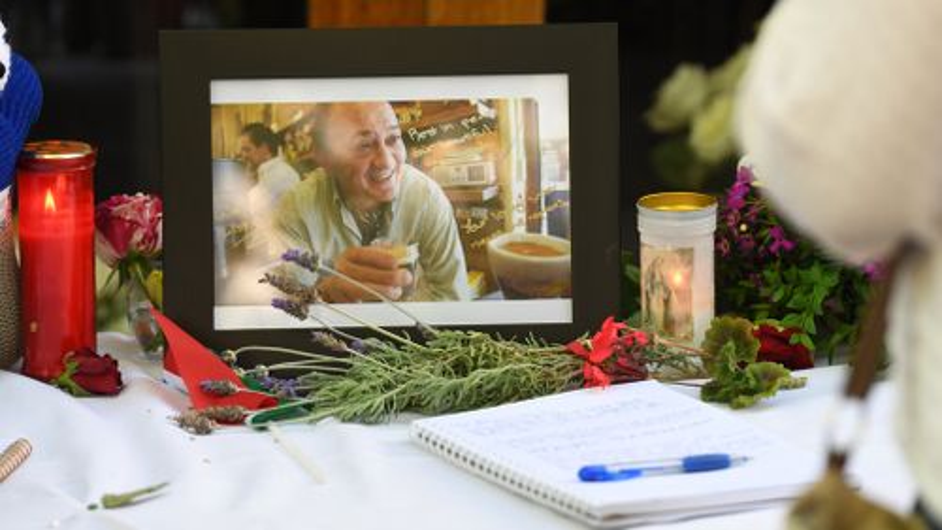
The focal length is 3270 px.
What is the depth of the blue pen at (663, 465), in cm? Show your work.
Opposite edges: (577, 475), (749, 459)
Actual span across the line of sight ~ 13.6 cm
Span in pixels = sqrt((749 - 577)**2 + (475 - 459)**2) = 173 px
Distance from the camera = focal length * actual span / span in pixels = 3270 * 13.6 / 173 = 257.1 cm
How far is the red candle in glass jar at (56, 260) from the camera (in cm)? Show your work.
Opposite edges: (56, 141), (56, 377)
Actual span across the line of sight ~ 20.8 cm
Span in pixels = 377 - 141 = 236 px
Distance from the camera = focal length * actual span / span in pixels = 3270 * 20.8 / 236 = 288.2 cm
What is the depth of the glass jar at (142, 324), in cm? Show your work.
Opposite edges: (133, 279), (155, 360)
Actual span across the line of sight ~ 7.6 cm
Span in pixels = sqrt((155 - 133)**2 + (360 - 279)**2) = 84 px
Distance from the camera = focal length * actual span / span in pixels = 3270 * 7.6 / 84 = 295.9 cm
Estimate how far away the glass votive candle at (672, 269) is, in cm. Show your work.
Opposite edges: (680, 192), (680, 343)
Actual span across the line of sight ~ 13.3 cm
Span in pixels = 343 - 192 = 151 px
Distance from the camera = focal length * actual span / span in pixels = 3270 * 13.3 / 151 = 288.0 cm
